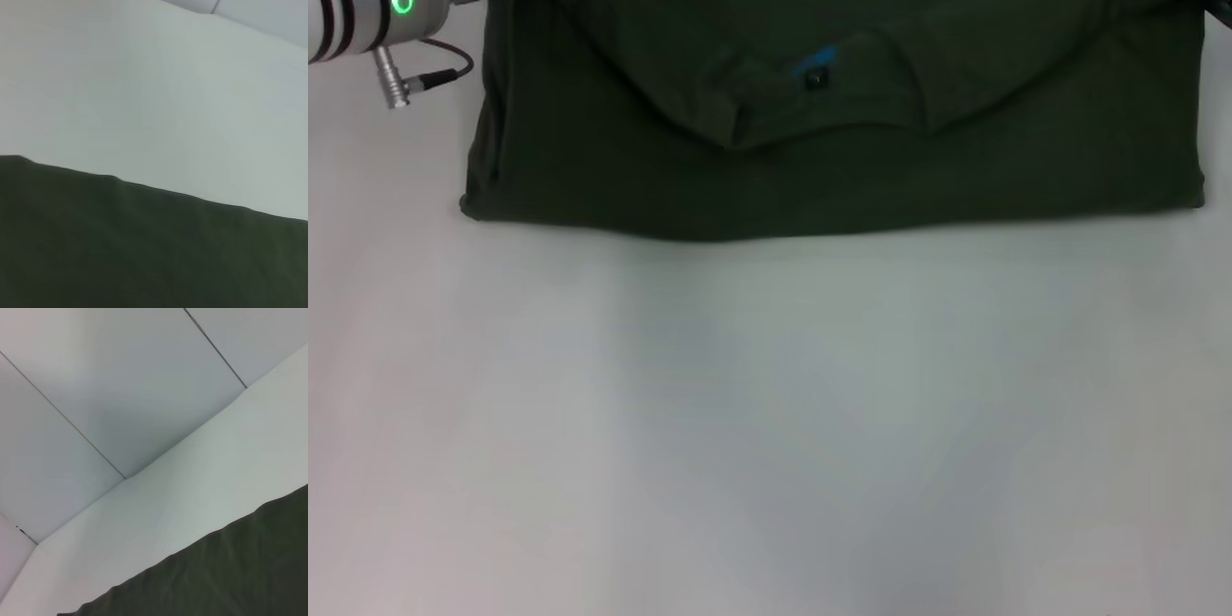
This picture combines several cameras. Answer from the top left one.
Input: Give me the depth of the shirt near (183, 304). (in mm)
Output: 367mm.
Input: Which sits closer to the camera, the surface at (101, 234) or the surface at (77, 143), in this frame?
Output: The surface at (101, 234).
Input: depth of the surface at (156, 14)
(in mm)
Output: 772mm.
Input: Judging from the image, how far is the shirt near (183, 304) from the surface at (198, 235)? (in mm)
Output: 72mm.
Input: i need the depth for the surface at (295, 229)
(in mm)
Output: 494mm.
